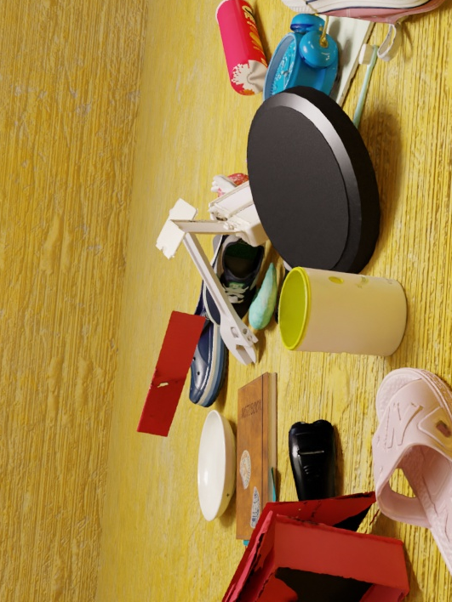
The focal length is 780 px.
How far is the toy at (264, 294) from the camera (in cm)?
116.4
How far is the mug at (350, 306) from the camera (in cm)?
77.8
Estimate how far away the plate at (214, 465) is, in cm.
131.3
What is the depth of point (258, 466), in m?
1.142
